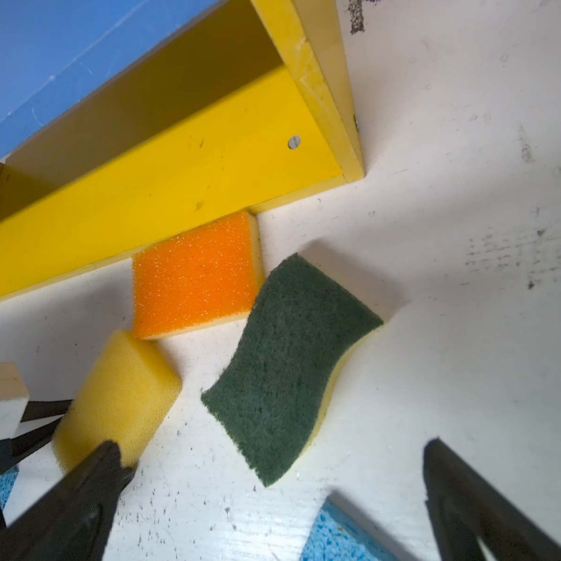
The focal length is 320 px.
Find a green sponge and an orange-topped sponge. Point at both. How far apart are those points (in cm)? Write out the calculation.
Green sponge: pixel (269, 396), depth ≈ 18.6 cm
Orange-topped sponge: pixel (197, 273), depth ≈ 23.6 cm
Difference in the image plane ≈ 8.7 cm
Depth difference = 23.6 - 18.6 = 5.0 cm
Total distance = √(difference in the image plane² + depth difference²) = √(8.7² + 5.0²) = 10.0 cm
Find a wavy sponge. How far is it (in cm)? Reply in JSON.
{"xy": [129, 392], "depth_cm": 23.8}
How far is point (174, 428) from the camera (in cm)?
24.2
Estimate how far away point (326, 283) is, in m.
0.184
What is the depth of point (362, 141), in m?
0.215
